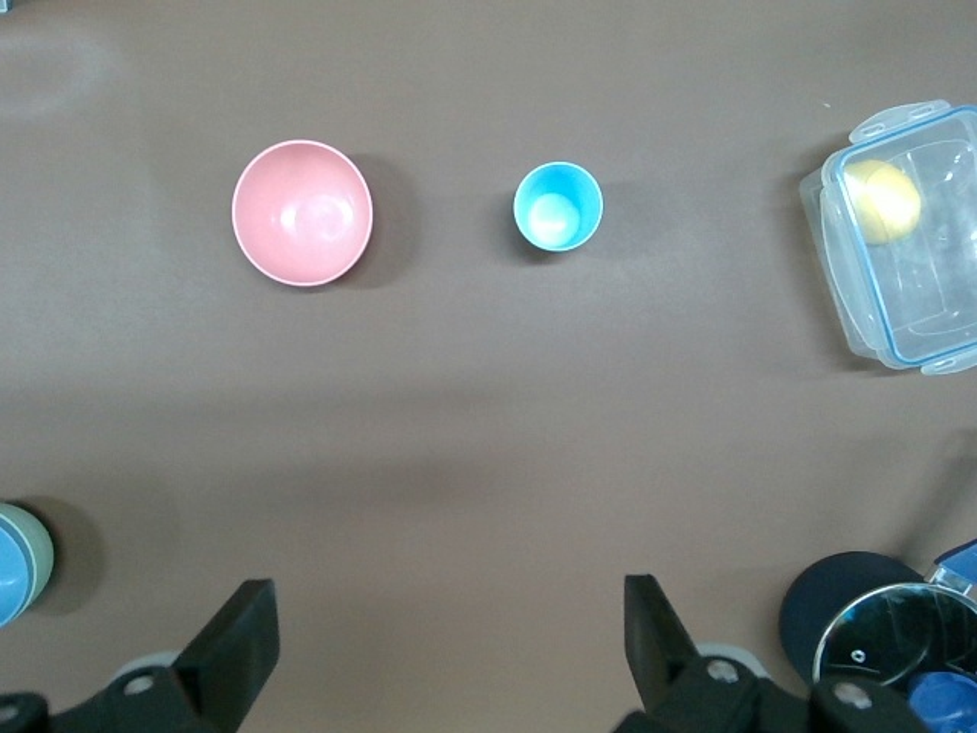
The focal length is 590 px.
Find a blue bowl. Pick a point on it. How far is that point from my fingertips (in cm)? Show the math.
Where the fingertips would meet: at (453, 584), depth ≈ 16.4 cm
Blue bowl: at (557, 206), depth ≈ 58.4 cm
Ahead = object depth - fingertip depth = 58.4 - 16.4 = 42.0 cm
Right of the fingertips ≈ 7.6 cm
Down from the fingertips ≈ -22.0 cm
Straight-line distance = √(ahead² + right² + down²) = √(42.0² + 7.6² + (-22.0)²) = 48.0 cm
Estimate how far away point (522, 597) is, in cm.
63.7
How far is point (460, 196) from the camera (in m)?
0.598
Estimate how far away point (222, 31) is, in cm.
59.4
